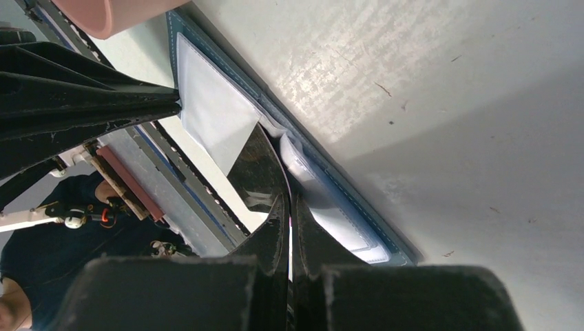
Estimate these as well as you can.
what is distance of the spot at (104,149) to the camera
64.7 centimetres.
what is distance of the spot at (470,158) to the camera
8.3 centimetres.
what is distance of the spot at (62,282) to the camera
88.7 centimetres.
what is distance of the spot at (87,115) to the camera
15.0 centimetres.
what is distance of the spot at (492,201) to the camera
8.7 centimetres.
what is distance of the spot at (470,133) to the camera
7.9 centimetres.
